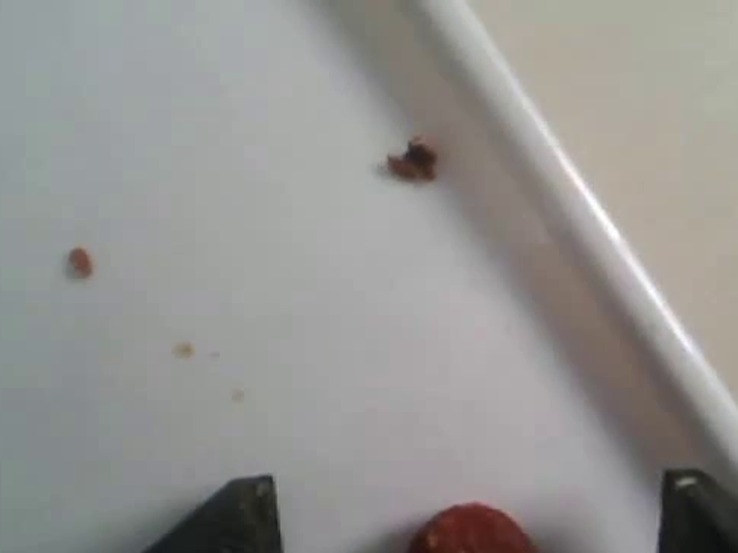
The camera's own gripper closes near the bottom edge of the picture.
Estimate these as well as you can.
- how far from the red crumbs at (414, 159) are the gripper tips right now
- That's about 2.5 in.
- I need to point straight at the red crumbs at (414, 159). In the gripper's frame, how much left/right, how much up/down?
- The gripper should go 0.4 in left and 2.1 in up.
